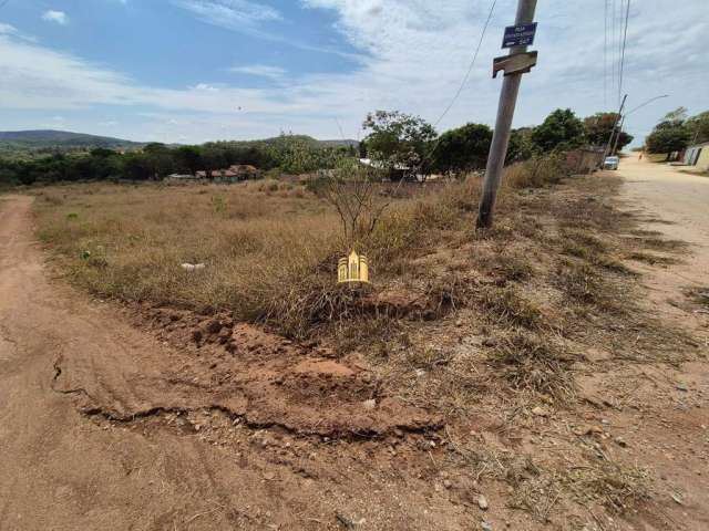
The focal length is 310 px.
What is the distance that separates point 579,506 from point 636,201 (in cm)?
973

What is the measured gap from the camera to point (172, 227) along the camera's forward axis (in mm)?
7988

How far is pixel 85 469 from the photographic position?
1.73 metres

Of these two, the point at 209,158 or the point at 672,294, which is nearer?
the point at 672,294

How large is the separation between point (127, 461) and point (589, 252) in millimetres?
4989

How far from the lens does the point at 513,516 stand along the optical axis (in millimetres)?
1312

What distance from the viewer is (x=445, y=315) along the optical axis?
105 inches

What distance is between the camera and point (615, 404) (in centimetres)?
179

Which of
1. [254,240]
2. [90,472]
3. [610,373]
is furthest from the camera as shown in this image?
[254,240]

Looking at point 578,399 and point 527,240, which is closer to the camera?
point 578,399

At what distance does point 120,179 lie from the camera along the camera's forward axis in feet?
122

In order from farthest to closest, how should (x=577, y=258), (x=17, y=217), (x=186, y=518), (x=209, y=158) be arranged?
(x=209, y=158)
(x=17, y=217)
(x=577, y=258)
(x=186, y=518)

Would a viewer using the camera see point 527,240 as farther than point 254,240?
No

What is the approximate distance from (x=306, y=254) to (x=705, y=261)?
4796mm

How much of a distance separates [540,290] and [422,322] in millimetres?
1278

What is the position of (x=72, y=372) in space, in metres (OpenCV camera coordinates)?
(-2.37, 0.90, 2.58)

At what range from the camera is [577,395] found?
1.85m

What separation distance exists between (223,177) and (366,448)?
4467 centimetres

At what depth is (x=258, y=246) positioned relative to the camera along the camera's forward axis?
205 inches

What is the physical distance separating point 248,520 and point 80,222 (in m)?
10.3

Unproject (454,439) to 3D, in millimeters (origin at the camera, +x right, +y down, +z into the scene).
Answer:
(545, 949, 1665)

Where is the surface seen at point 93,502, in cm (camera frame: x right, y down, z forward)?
(-131, 120, 154)

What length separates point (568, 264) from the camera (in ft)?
11.5
